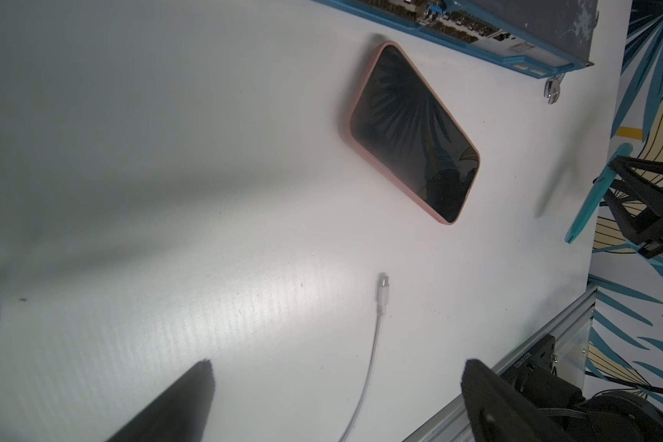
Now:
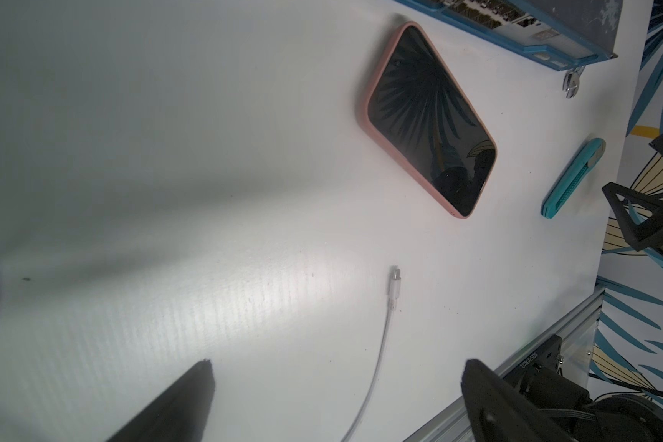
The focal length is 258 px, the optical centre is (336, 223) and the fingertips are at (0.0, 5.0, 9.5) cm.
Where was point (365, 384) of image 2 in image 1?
[358, 389]
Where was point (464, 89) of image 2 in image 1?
[444, 102]
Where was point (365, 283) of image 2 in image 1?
[354, 289]
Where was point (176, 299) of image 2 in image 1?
[168, 313]
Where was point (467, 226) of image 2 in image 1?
[454, 232]
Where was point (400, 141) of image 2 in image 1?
[384, 152]
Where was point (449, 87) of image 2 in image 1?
[430, 100]
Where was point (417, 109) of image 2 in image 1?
[399, 122]
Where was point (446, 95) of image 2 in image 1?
[427, 107]
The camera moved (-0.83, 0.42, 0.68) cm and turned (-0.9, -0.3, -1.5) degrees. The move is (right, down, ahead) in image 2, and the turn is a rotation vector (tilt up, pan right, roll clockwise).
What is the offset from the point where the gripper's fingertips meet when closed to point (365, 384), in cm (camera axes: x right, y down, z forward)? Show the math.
Match in image 1: (358, 389)
Lens distortion: small
Corrected for the turn = (358, 389) rotated by (0.9, 0.3, 1.5) degrees = (355, 384)
Parallax in x = 355 - 365 = -10 px
Pixels from centre = 355 - 336 = 19 px
Depth = (focal length × move right - pixels from centre × move ahead) / parallax = (258 × (-0.83) - 19 × 0.68) / (-10) = (-214.14 - 12.92) / (-10) = -227.06 / (-10) = 22.7 cm
Right of the camera ≈ 2.5 cm
Down from the camera ≈ 13.3 cm
Offset = (right, down, depth) - fingertips = (2.5, 13.3, 22.7) - (0.0, 5.0, 9.5) = (2.5, 8.3, 13.2) cm
Between the fingers? no
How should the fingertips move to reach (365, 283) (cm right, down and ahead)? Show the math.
Match in image 1: (354, 289)
Lens distortion: small
Corrected for the turn = (354, 289) rotated by (0.9, 0.3, 1.5) degrees = (354, 285)
Parallax in x = 354 - 365 = -11 px
Pixels from centre = 354 - 336 = 18 px
Depth = (focal length × move right - pixels from centre × move ahead) / parallax = (258 × (-0.83) - 18 × 0.68) / (-11) = (-214.14 - 12.24) / (-11) = -226.38 / (-11) = 20.6 cm
Right of the camera ≈ 2.3 cm
Down from the camera ≈ 4.4 cm
Offset = (right, down, depth) - fingertips = (2.3, 4.4, 20.6) - (0.0, 5.0, 9.5) = (2.3, -0.6, 11.1) cm
Between the fingers? no
